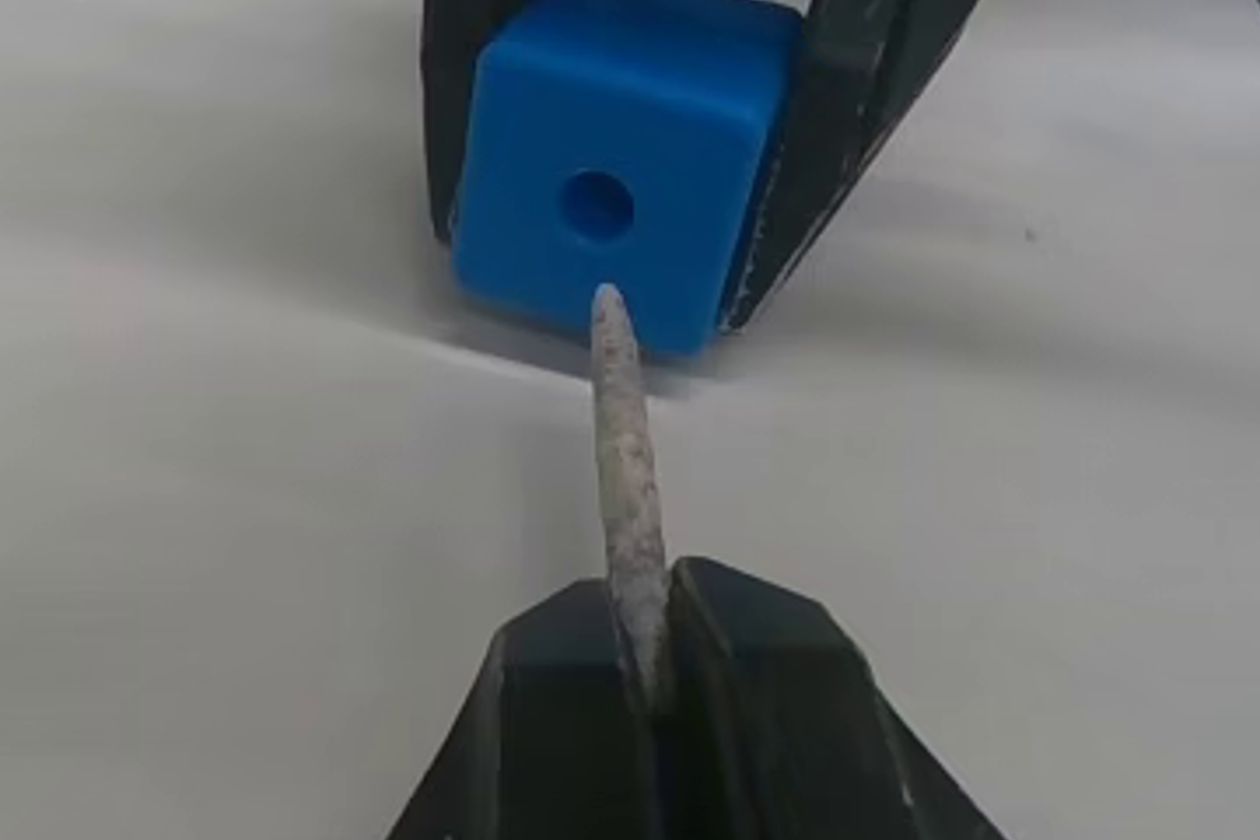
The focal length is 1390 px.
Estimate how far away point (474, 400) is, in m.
0.149
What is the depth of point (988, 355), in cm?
16.2
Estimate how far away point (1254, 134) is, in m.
0.218
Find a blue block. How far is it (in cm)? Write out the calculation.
Position in the image: (635, 85)
Endpoints: (472, 107), (751, 188)
Size in the image = sqrt((751 - 472)**2 + (188 - 107)**2) = 291 px
Real size ~ 2.8 cm
Depth = focal length * real size / size in the image = 1390 * 2.8 / 291 = 13.4 cm
